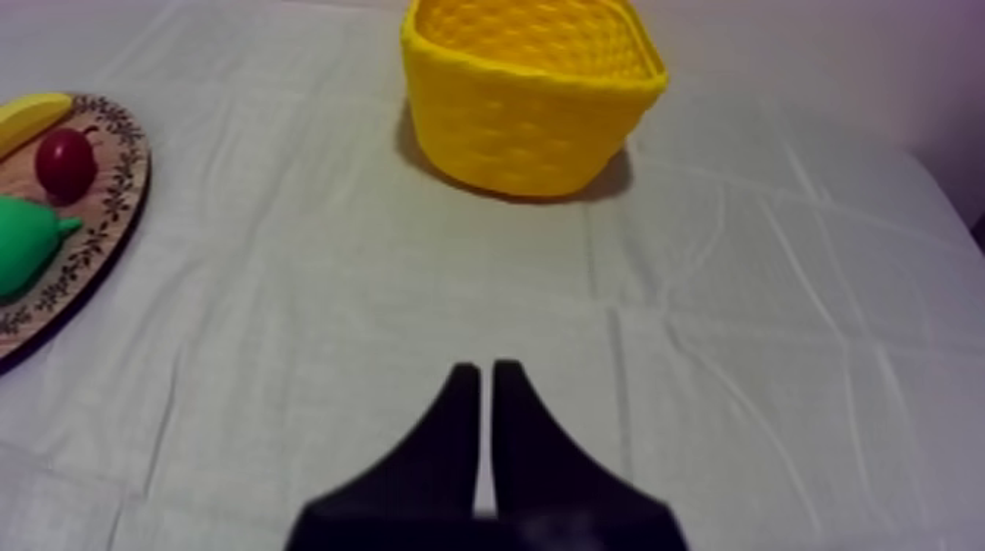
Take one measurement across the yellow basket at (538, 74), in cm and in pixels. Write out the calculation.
Actual span ≈ 15.9 cm
Edges: (409, 98), (657, 98)
Span in the image = 657 - 409 = 248 px
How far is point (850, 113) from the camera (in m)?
0.637
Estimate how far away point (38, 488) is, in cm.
19.4
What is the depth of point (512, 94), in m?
0.321
